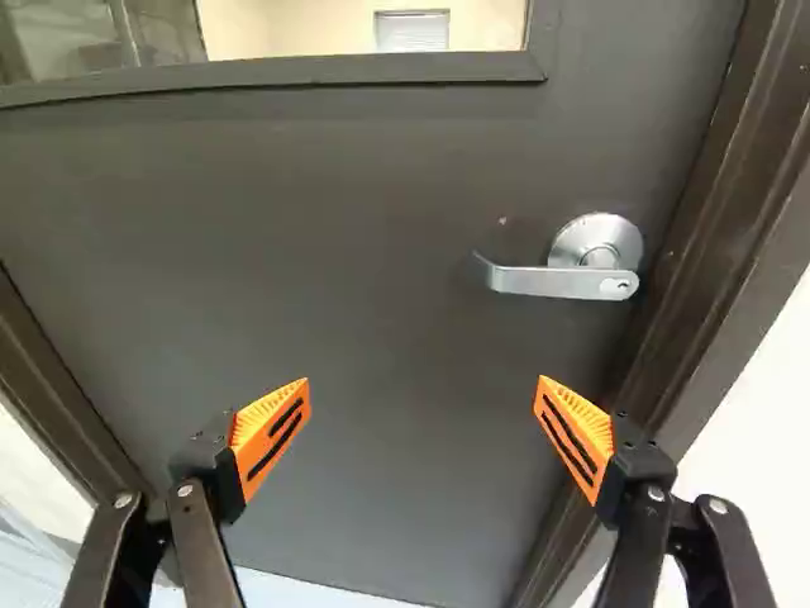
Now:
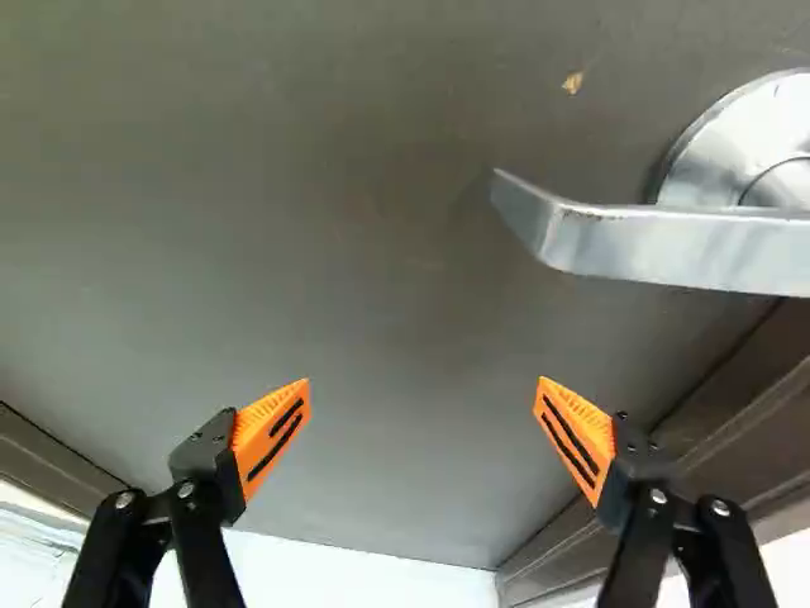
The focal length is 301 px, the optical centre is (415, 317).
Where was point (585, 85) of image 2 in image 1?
[506, 219]
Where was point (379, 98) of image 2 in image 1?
[420, 223]
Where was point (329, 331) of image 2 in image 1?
[381, 340]
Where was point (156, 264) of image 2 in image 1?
[288, 299]
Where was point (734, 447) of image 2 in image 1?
[628, 405]
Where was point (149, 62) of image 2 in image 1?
[321, 207]
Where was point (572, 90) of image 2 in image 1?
[502, 223]
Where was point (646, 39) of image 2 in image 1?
[527, 203]
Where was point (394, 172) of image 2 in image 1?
[425, 253]
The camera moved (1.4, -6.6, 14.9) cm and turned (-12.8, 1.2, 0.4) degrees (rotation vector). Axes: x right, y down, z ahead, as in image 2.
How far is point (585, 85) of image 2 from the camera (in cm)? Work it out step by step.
In image 1: (506, 219)
Lens distortion: small
Corrected for the turn = (506, 219) rotated by (12.8, -1.2, -0.4) degrees = (507, 138)
Disparity in x = 507 - 585 = -78 px
Pixels from centre = 507 - 415 = 92 px
Depth = (focal length * move right - pixels from centre * move ahead) / disparity = (301 * 1.4 - 92 * 14.9) / (-78) = (421.4 - 1370.8) / (-78) = -949.4 / (-78) = 12.2 cm
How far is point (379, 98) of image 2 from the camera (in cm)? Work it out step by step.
In image 1: (420, 223)
Lens distortion: small
Corrected for the turn = (420, 223) rotated by (12.8, -1.2, -0.4) degrees = (413, 142)
Disparity in y = 142 - 98 = 44 px
Pixels from centre = 142 - 317 = -175 px
Depth = (focal length * move down - pixels from centre * move ahead) / disparity = (301 * (-6.6) - (-175) * 14.9) / 44 = (-1986.6 - (-2607.5)) / 44 = 620.9 / 44 = 14.1 cm
